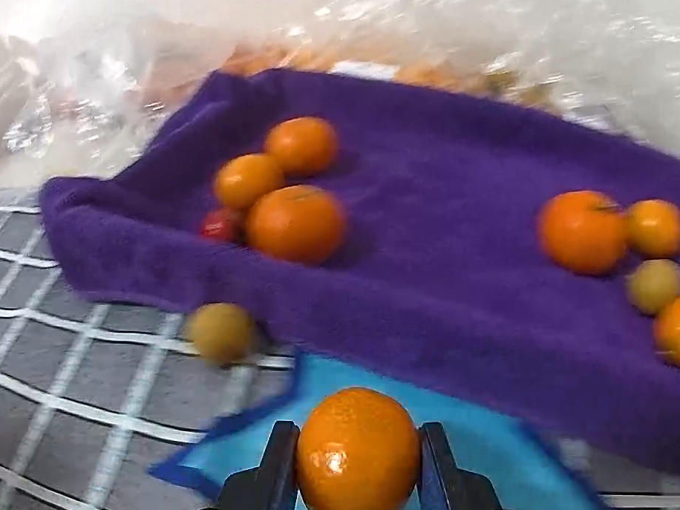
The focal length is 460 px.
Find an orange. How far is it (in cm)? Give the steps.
Position in the image: (358, 442)
Edges: (296, 456), (420, 461)
Apparent size = √((420 - 296)² + (461 - 456)²) = 124 px
Physical size ≈ 2.9 cm
Depth = focal length × physical size / apparent size = 460 × 2.9 / 124 = 10.8 cm
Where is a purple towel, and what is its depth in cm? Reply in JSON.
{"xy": [445, 194], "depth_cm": 24.8}
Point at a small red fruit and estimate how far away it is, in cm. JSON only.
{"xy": [223, 223], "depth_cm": 19.9}
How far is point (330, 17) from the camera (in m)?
0.329
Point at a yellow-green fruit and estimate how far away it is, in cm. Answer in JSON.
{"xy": [655, 284], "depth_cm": 17.6}
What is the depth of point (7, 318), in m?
0.189
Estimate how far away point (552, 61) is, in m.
0.299
